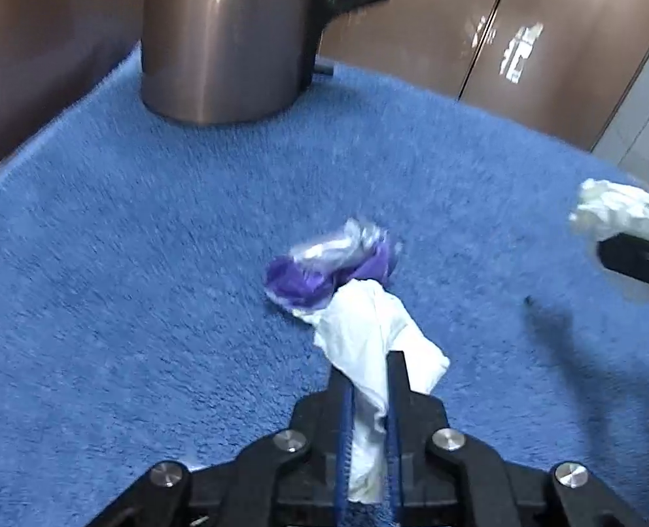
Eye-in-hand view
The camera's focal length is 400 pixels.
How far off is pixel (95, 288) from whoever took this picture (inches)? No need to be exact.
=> around 8 in
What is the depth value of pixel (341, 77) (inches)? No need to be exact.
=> around 15 in
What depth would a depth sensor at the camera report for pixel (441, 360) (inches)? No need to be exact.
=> around 6 in
